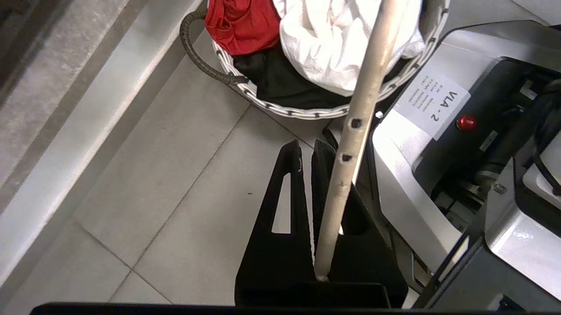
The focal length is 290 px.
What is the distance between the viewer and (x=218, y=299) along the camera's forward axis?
81.4 cm

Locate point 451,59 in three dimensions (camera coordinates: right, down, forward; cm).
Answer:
(30.1, -17.7, 49.9)

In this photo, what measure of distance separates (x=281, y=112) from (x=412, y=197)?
27.8 cm

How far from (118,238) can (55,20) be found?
580mm

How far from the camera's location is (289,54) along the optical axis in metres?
0.409

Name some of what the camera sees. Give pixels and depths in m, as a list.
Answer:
- black garment (280, 82): 0.445 m

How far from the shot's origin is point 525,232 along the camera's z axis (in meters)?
0.407

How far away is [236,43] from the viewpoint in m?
0.470

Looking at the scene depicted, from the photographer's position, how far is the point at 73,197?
80.4 centimetres

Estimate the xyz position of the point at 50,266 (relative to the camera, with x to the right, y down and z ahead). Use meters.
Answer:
(-0.691, 0.320, 0.852)

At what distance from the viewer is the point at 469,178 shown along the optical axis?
0.542m

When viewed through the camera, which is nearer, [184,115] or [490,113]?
[490,113]

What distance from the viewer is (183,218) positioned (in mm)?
817

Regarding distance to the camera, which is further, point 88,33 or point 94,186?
point 94,186

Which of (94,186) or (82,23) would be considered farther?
(94,186)

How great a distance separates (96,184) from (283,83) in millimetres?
697

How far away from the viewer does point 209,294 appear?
0.818 m

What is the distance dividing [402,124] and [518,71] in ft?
0.709
